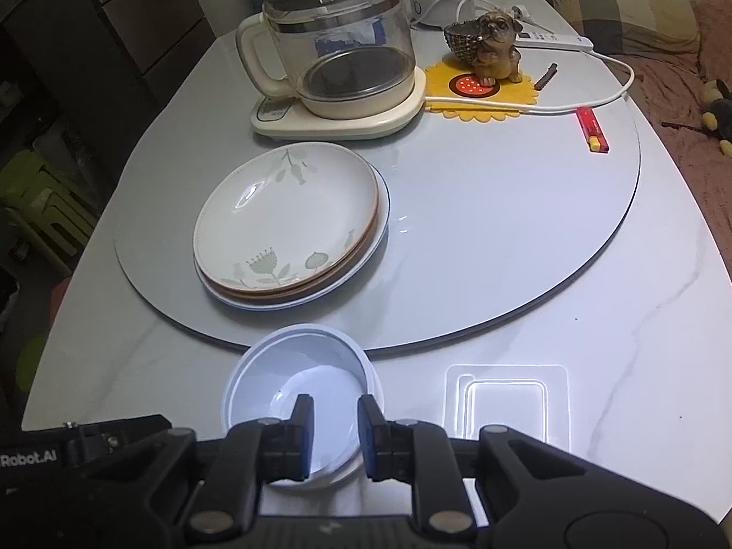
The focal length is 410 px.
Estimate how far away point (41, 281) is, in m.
1.691
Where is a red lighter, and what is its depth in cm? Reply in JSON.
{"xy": [589, 124], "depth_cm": 39.0}
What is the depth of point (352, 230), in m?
0.358
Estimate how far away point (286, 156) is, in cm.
41.4
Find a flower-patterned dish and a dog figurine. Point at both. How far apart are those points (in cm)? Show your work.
Flower-patterned dish: pixel (296, 208), depth ≈ 40.0 cm
Dog figurine: pixel (483, 42), depth ≈ 43.0 cm
Offset across the image ≈ 34.2 cm
Depth offset = 43.0 - 40.0 = 3.0 cm
Straight-line distance = sqrt(offset across the image^2 + depth offset^2) = sqrt(34.2^2 + 3.0^2) = 34.3 cm
